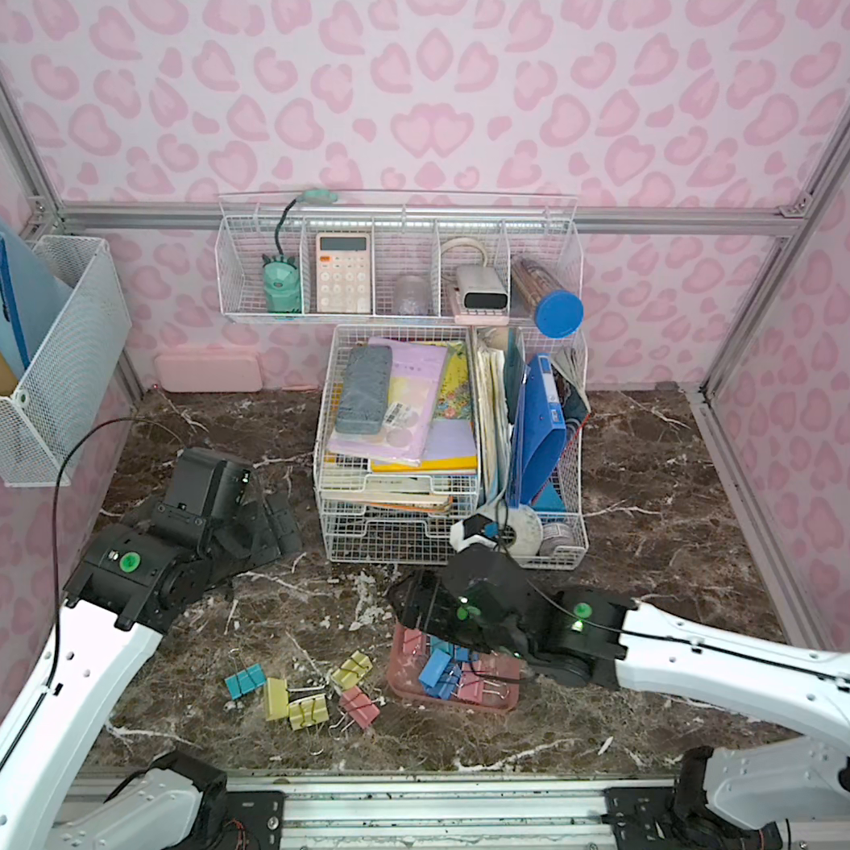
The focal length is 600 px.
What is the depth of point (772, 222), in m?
0.970
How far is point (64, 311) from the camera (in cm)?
79.2
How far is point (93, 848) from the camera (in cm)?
49.2
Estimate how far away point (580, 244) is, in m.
0.999
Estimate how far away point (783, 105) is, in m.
0.861
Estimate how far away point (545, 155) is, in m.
0.917
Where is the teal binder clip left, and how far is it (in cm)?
(246, 682), 85.0 cm
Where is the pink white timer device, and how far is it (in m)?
(483, 300), 0.906 m
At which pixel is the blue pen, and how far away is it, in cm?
(10, 299), 68.2 cm
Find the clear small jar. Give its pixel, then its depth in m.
(411, 294), 0.969 m
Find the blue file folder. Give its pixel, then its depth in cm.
(539, 423), 91.4 cm
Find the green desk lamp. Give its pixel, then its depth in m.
(281, 274), 0.927 m
